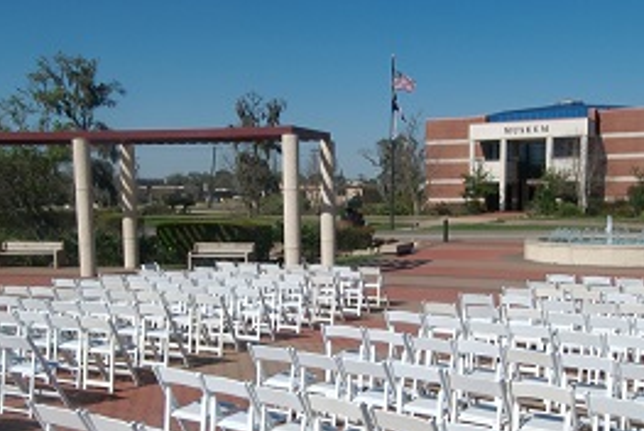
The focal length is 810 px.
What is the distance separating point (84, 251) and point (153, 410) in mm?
14328

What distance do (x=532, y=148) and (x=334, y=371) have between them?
7211 centimetres

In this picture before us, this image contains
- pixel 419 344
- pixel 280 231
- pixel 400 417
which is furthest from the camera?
pixel 280 231

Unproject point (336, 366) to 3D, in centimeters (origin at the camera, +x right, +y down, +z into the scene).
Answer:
(13, 133, 703)

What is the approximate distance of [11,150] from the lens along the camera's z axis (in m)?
29.4

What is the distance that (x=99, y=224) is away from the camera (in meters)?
31.2

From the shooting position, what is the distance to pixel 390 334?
342 inches

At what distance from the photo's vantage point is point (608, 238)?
2502 cm

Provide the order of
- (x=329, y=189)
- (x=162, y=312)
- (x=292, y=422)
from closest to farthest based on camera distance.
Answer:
(x=292, y=422) < (x=162, y=312) < (x=329, y=189)

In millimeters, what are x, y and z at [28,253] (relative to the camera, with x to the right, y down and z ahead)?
(-8844, 1211, 25009)

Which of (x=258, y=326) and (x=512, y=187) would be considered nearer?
(x=258, y=326)

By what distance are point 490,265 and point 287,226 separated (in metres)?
7.37

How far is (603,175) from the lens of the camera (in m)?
69.6

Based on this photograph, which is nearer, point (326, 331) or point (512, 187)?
point (326, 331)

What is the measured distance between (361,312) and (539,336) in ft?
22.1

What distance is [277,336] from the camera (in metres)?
13.2

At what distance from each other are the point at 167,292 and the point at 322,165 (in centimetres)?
913

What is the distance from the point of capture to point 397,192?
72102 mm

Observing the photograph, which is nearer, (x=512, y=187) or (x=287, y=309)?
(x=287, y=309)

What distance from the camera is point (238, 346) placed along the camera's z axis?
12.4 meters

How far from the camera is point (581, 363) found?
7.60m

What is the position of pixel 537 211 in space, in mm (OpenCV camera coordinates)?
(16753, -214, 62159)

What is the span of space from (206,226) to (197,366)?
647 inches
